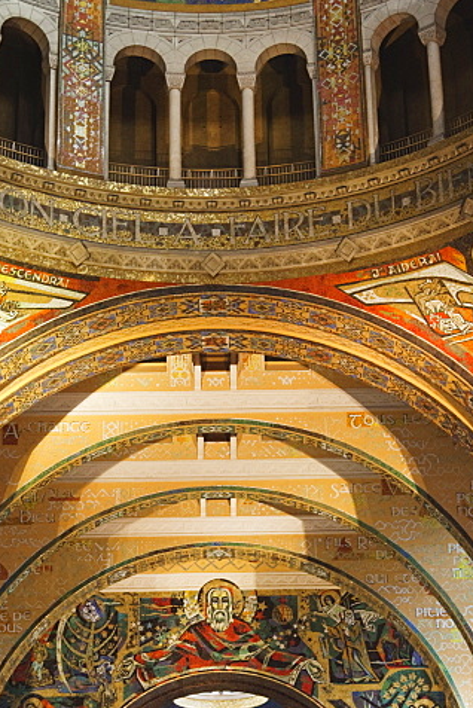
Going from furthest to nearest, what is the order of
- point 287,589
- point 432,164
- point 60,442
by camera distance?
point 287,589 > point 60,442 > point 432,164

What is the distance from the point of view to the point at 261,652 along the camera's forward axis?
29.0 meters

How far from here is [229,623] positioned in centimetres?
2861

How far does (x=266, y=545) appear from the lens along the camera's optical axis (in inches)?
1040

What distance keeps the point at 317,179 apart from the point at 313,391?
5010 mm

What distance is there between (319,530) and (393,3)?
997 cm

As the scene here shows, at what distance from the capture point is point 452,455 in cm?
2325

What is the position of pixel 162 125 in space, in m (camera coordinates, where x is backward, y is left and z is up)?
(-21.20, 1.02, 3.15)

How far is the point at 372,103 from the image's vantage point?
19.8 metres

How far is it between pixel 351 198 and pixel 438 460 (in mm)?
5593

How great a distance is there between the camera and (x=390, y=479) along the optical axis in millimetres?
23964

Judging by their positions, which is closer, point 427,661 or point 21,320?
point 21,320

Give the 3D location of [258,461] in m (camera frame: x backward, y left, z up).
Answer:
(-25.09, -0.35, -1.77)

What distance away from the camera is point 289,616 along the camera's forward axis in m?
28.9

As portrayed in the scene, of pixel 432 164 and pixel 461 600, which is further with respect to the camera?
pixel 461 600

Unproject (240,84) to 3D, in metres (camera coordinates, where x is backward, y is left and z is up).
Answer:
(-20.61, -0.05, 3.62)

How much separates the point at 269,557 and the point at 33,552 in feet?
14.1

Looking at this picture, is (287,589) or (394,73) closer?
(394,73)

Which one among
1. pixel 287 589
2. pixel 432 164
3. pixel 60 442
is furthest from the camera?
pixel 287 589

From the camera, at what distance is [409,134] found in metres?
20.1

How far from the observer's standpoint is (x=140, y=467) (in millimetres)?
25059

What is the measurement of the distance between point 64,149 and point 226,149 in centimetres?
265

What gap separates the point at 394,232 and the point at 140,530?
9.60 metres
